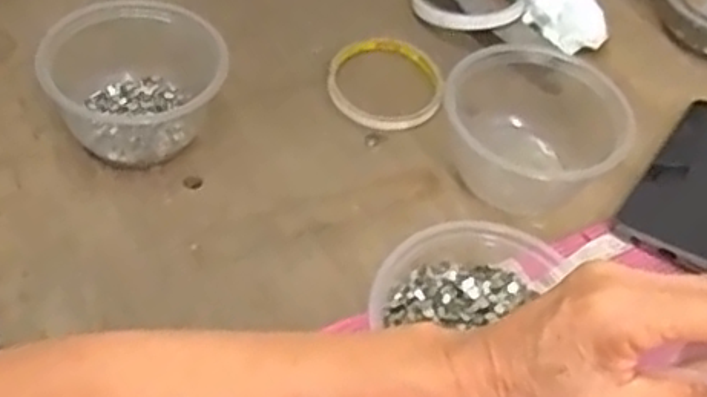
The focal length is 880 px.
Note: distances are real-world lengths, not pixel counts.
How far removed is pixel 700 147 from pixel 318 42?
326 mm

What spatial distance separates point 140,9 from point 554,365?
35.5 centimetres

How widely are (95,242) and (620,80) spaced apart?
398mm

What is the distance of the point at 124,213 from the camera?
0.544m

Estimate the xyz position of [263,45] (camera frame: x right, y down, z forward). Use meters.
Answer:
(-0.066, -0.112, 0.633)

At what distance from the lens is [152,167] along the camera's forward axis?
560mm

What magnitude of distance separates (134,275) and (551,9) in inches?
14.40

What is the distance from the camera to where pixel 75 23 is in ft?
1.803

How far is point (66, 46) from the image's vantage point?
554mm

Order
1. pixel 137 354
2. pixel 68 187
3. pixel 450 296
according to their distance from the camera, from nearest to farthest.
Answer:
pixel 137 354 < pixel 450 296 < pixel 68 187

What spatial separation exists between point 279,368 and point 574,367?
0.118 meters

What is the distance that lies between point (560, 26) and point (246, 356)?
408 mm

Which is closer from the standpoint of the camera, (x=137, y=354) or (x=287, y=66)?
(x=137, y=354)

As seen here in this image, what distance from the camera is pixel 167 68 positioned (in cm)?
59.4

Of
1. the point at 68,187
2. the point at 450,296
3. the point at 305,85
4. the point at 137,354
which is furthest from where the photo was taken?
the point at 305,85

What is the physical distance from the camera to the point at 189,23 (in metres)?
0.578

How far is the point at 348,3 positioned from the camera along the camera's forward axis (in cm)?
68.5

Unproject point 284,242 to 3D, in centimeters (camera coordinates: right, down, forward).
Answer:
(-4.2, 2.7, 53.8)

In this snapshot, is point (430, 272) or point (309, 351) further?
point (430, 272)

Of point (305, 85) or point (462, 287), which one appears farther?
point (305, 85)

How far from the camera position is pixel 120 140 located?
1.805 ft

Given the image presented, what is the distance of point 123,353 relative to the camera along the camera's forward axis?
0.353 meters

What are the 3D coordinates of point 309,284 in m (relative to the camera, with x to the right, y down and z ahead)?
(-0.026, 0.051, 0.521)
